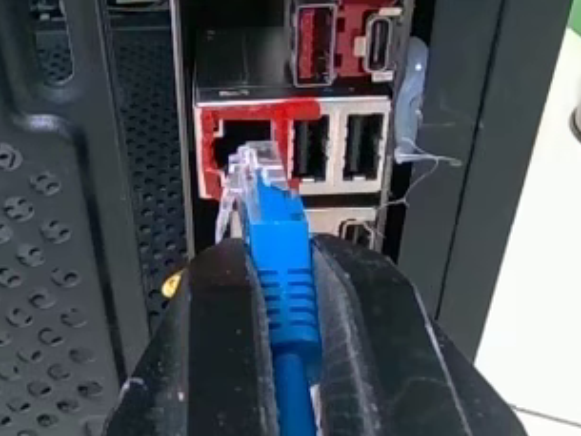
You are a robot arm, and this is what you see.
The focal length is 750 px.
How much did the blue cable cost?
I can't tell the cable's price from the photo.
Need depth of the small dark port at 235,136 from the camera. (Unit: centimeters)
around 13.4 centimeters
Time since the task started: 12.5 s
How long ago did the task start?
The task started 12.5 seconds ago.
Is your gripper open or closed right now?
My gripper is closed around the blue cable.
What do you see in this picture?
I see a blue network cable with a clear plug held between black gripper fingers, in front of a computer's ports, one of which is outlined in red.
